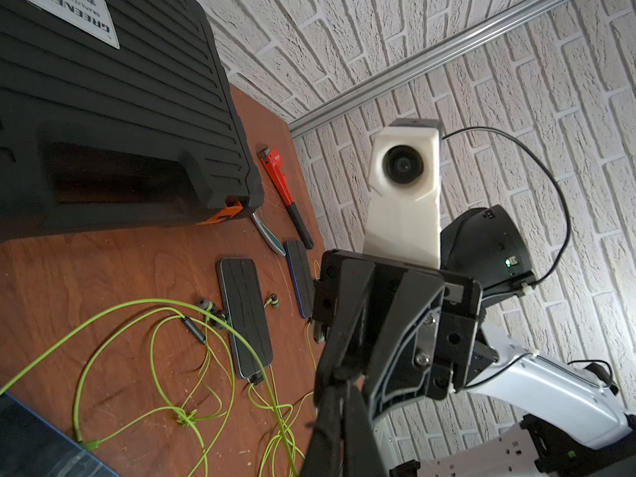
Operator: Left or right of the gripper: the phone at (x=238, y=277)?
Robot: That's left.
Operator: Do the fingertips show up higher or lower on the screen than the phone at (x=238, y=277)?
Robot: The fingertips are lower in the image.
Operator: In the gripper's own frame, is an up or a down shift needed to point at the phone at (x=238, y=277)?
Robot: Shift down.
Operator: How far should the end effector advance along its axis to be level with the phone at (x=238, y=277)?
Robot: About 10.1 inches along the axis.
